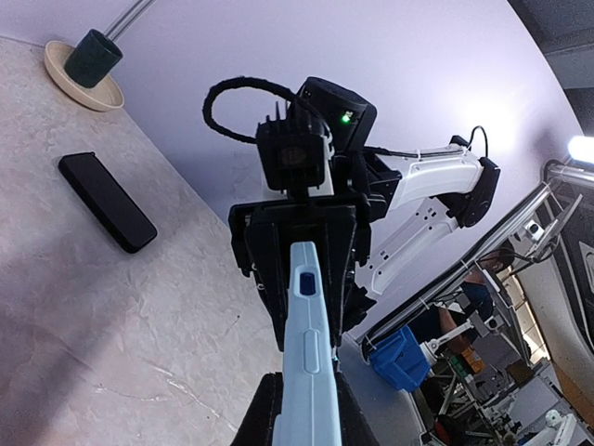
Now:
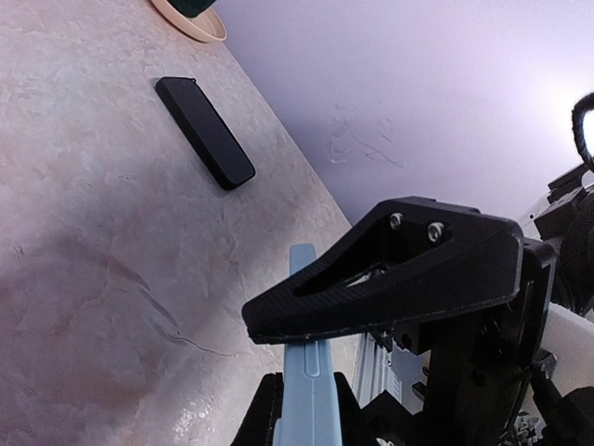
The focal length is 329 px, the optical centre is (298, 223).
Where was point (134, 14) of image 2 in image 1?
[36, 94]
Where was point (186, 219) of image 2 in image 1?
[96, 286]
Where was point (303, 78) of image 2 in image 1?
[201, 132]
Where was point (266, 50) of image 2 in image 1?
[164, 109]
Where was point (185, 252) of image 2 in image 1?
[98, 314]
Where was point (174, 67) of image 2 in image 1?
[75, 142]
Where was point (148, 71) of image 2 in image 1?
[50, 151]
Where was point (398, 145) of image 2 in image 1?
hidden
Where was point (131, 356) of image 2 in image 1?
[63, 407]
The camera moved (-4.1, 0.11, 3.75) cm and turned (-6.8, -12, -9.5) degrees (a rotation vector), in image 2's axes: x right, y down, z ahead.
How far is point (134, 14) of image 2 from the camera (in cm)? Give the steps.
In image 1: (36, 94)
Lens distortion: too large to triangulate
Depth by eye: about 34.5 cm
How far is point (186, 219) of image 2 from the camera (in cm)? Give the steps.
In image 1: (96, 286)
Lens distortion: too large to triangulate
Depth by eye: about 26.5 cm
